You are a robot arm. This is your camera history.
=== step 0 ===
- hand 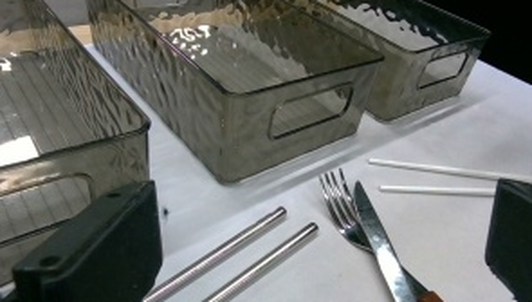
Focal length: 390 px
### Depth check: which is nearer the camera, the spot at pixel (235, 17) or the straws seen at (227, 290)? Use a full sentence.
Of the spot at pixel (235, 17) and the straws seen at (227, 290), the camera is closer to the straws seen at (227, 290).

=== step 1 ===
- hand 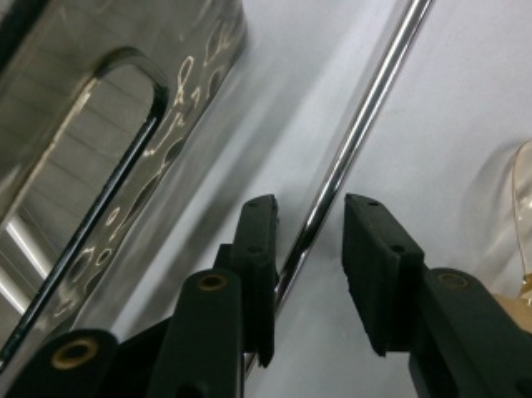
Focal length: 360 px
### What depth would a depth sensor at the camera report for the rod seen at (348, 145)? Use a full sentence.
Measured from the camera, the rod seen at (348, 145) is 0.113 metres away.

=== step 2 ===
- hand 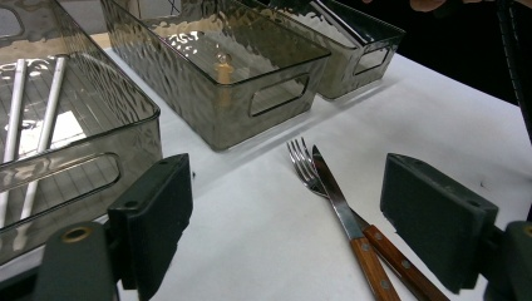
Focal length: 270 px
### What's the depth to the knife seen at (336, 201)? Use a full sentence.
In this image, the depth of the knife seen at (336, 201) is roughly 0.239 metres.

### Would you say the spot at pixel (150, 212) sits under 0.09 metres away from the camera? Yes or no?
yes

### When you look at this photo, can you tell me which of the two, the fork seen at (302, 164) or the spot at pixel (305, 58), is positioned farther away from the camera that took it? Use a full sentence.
In this photo, of the fork seen at (302, 164) and the spot at pixel (305, 58), the more distant one is the spot at pixel (305, 58).

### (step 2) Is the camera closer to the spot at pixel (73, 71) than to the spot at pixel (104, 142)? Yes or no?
no

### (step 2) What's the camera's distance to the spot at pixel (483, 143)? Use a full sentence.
The camera's distance to the spot at pixel (483, 143) comes out to 0.359 metres.

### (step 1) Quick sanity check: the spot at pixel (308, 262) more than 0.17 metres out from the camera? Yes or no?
no

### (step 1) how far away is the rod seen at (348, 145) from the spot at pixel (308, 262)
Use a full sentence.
The spot at pixel (308, 262) and the rod seen at (348, 145) sit about 0.039 metres from each other.

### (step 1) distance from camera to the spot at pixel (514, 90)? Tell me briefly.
The depth of the spot at pixel (514, 90) is 0.108 metres.

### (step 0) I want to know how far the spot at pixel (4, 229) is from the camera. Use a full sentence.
The distance from the camera to the spot at pixel (4, 229) is 0.233 metres.

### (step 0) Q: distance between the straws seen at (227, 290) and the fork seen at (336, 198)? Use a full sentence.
The vector from the straws seen at (227, 290) to the fork seen at (336, 198) has a length of 0.107 metres.

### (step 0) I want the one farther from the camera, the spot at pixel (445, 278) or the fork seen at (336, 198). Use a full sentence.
For the spot at pixel (445, 278) versus the fork seen at (336, 198), the deeper object is the fork seen at (336, 198).

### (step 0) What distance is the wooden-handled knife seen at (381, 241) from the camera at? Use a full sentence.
The estimated depth of the wooden-handled knife seen at (381, 241) from the camera is 0.251 metres.

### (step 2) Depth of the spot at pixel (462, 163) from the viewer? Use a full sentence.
In camera coordinates, the spot at pixel (462, 163) has a depth of 0.321 metres.

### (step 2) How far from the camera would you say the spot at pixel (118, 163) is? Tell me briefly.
The depth of the spot at pixel (118, 163) is 0.180 metres.

